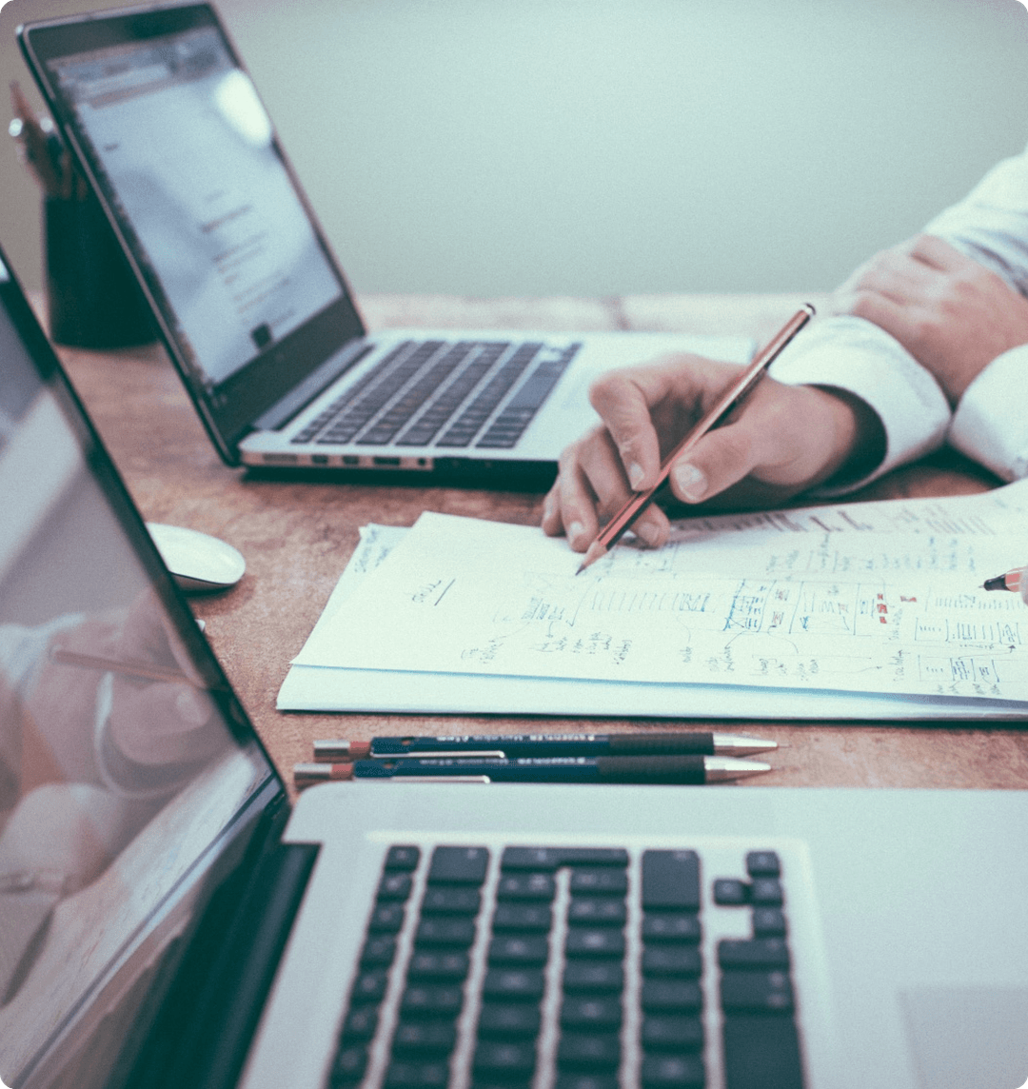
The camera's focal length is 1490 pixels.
Question: Quick one: depth of the rolled shirt cuff seen at [874, 386]? Measure in centimetres.
Answer: I'd say 65.5 centimeters.

Question: Estimate how far from the lens the laptop keyboard seen at [444, 396] is. Measure in centimetres.
Answer: About 72.5 centimeters.

Question: Quick one: depth of the spot at pixel [35, 554]? Measure in centimetres.
Answer: I'd estimate 41.4 centimeters.

